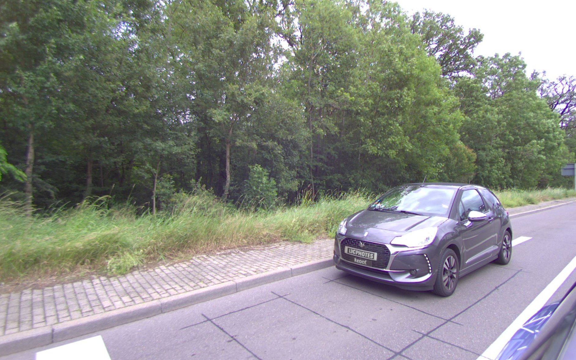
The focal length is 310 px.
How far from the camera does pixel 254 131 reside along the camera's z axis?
11755 mm

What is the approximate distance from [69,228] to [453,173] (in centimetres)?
2476

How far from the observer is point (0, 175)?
20.8ft

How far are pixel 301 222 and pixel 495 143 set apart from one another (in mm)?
30324

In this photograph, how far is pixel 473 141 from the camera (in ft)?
93.9

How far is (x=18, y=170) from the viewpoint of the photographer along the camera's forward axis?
733cm

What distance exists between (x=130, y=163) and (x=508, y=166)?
32.8m

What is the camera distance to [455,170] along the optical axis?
77.3 feet

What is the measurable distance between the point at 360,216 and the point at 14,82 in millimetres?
8218

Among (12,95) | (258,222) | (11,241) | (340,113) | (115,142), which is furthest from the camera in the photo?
(340,113)

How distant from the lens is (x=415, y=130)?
64.7ft

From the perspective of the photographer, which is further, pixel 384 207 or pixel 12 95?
pixel 12 95

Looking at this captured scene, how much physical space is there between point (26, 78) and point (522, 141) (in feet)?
128

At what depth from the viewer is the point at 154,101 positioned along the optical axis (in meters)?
10.5

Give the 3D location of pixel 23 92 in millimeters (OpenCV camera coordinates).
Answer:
(-5607, -1781, 6397)

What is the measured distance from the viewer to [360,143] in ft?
66.7

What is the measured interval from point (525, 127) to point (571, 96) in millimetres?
29865

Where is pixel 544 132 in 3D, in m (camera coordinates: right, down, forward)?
(26.72, -4.74, 32.05)

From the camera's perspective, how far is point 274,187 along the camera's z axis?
485 inches

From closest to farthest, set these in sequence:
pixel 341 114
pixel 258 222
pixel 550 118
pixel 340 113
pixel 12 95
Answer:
1. pixel 258 222
2. pixel 12 95
3. pixel 340 113
4. pixel 341 114
5. pixel 550 118

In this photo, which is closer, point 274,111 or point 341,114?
point 274,111

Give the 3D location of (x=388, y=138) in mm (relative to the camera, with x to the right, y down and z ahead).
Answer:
(5594, -2205, 17072)

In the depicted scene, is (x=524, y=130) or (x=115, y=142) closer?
(x=115, y=142)
